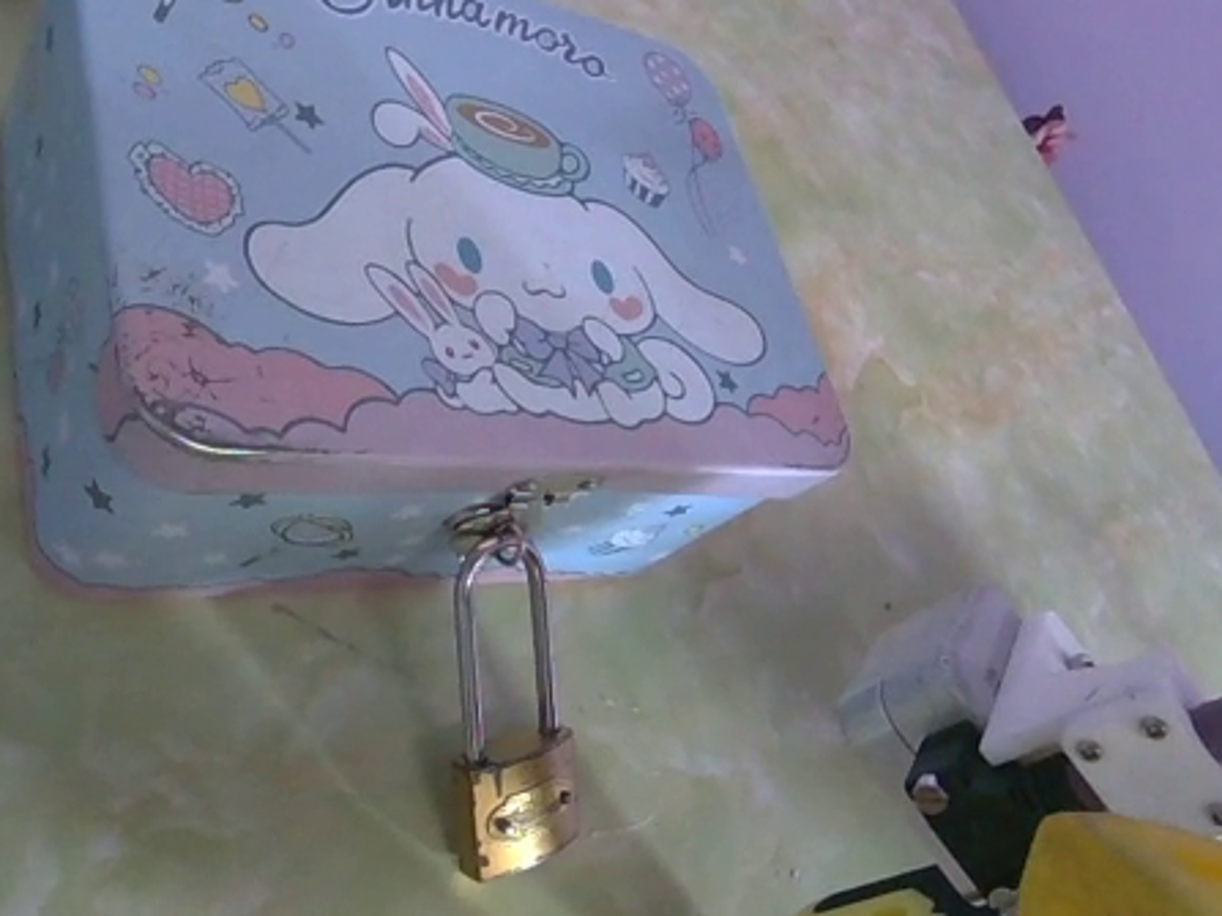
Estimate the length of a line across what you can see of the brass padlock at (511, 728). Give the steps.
Physical span ≈ 7.5 cm
Edge pixels: (499, 529), (521, 870)
Span in pixels = √((521 - 499)² + (870 - 529)²) = 342 px
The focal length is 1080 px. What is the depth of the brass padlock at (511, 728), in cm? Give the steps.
Distance from the camera = focal length × physical span / span in pixels = 1080 × 7.5 / 342 = 23.7 cm
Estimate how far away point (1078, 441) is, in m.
0.50
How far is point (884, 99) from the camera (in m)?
0.55
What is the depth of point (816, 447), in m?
0.25
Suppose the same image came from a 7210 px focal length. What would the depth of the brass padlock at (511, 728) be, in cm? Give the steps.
Distance from the camera = focal length × physical span / span in pixels = 7210 × 7.5 / 342 = 158.1 cm
